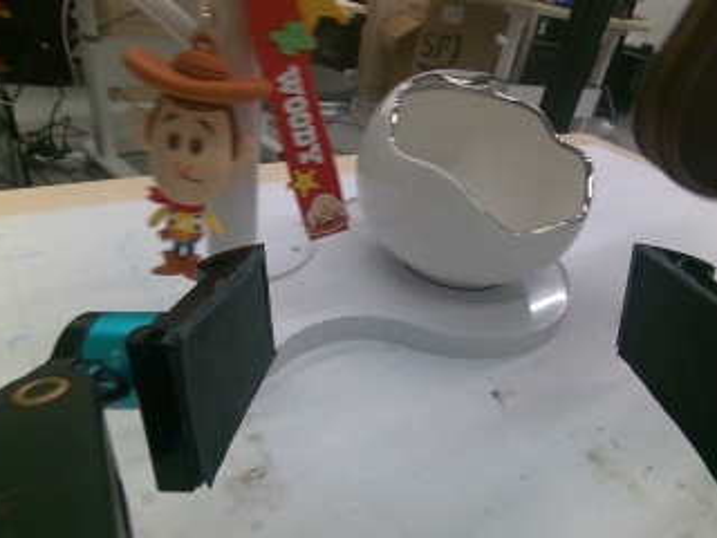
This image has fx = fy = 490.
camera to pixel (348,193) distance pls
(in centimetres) approximately 40.2 centimetres
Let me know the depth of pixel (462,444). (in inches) approximately 8.2 inches
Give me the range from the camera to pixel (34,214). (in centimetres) approximately 31.0 centimetres
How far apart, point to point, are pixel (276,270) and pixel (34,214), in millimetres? approximately 156 millimetres
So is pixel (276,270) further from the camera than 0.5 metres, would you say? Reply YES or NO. NO
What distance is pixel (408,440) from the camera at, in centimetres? approximately 20.7 centimetres
